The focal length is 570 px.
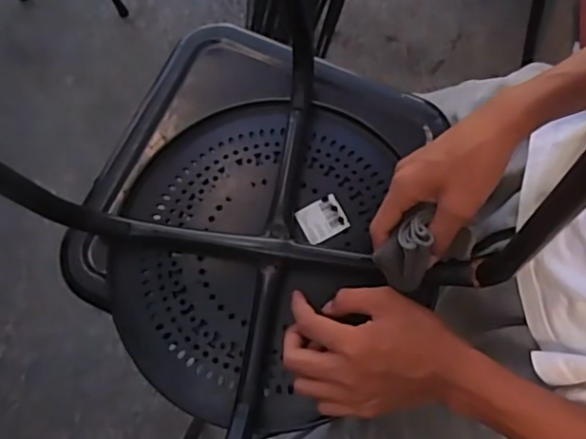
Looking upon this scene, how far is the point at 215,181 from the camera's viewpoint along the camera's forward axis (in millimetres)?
542

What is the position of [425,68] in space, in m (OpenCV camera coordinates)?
(0.327, -0.371, 1.356)

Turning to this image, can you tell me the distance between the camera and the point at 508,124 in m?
0.402

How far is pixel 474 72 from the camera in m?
1.339

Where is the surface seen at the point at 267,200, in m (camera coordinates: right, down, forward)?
(-0.022, -0.020, 0.533)

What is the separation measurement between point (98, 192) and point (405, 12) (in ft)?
3.560

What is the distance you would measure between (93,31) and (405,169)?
1213 mm

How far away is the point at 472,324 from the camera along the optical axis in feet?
1.923

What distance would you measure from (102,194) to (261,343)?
0.205 meters

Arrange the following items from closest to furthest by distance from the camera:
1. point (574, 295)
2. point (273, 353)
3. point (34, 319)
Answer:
point (574, 295) < point (273, 353) < point (34, 319)

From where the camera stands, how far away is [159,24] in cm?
145.5

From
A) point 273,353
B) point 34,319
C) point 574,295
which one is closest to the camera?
point 574,295

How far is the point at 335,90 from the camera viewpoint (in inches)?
22.08

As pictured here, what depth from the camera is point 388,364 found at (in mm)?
443

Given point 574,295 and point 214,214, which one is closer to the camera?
point 574,295

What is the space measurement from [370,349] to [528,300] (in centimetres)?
13.6

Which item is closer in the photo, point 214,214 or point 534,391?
point 534,391

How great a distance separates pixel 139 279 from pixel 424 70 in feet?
3.388

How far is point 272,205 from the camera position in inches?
20.84

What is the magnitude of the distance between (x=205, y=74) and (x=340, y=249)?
0.215 meters

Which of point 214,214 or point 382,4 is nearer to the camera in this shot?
point 214,214

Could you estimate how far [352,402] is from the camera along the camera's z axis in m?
0.456

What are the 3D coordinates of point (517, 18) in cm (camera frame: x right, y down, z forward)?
(55.9, -50.0, 134.2)
